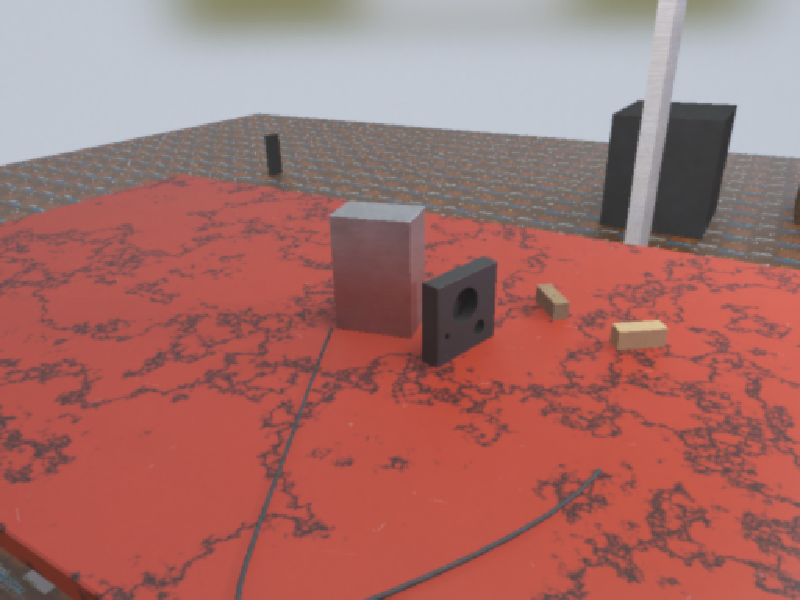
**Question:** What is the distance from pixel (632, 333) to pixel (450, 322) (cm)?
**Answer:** 21.1

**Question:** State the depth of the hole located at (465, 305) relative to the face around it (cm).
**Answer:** 1.5

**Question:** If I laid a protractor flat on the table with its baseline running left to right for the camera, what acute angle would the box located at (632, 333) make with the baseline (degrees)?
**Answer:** 6

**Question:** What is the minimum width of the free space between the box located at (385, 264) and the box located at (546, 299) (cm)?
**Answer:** 15.5

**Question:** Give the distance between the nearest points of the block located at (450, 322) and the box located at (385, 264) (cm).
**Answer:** 4.5

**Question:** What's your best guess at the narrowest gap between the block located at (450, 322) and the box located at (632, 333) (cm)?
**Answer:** 13.5

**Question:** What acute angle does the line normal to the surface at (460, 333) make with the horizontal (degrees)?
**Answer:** 0

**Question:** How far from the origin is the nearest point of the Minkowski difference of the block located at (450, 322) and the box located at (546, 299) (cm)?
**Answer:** 8.8

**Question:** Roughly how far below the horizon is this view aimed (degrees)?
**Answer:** 25

